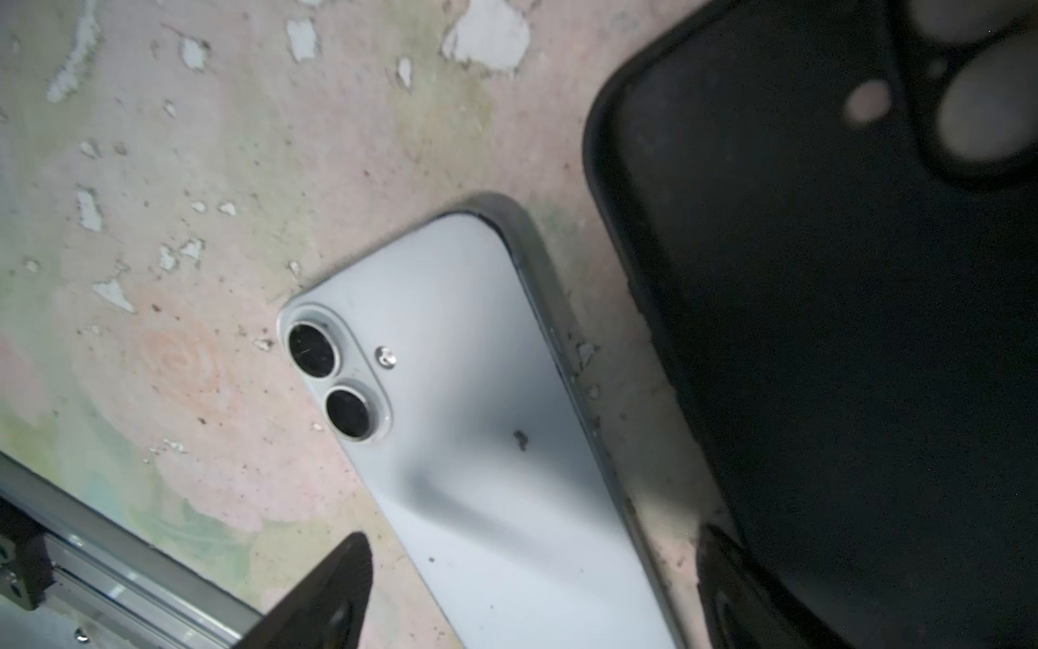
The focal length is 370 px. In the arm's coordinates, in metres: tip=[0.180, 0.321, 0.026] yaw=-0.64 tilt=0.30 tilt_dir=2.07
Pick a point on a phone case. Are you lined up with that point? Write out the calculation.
Phone case: pixel (842, 337)
Where the gripper would land: (531, 524)
Offset right in the picture ≈ 0.061 m
Offset up in the picture ≈ 0.055 m
Picture right, in the arm's axes = (cos(yaw), sin(yaw)) = (cos(-0.64), sin(-0.64)) = (0.802, -0.597)
Picture up, in the arm's axes = (-sin(yaw), cos(yaw)) = (0.597, 0.802)
Move = offset right × picture right + offset up × picture up = 0.061 × (0.802, -0.597) + 0.055 × (0.597, 0.802) = (0.082, 0.008) m
New position = tip + move = (0.180, 0.321) + (0.082, 0.008) = (0.262, 0.329) m
Length of the move = √(0.082² + 0.008²) = 0.082 m
Lined up (within 0.02 m)? 0.082 ≥ 0.02, so no
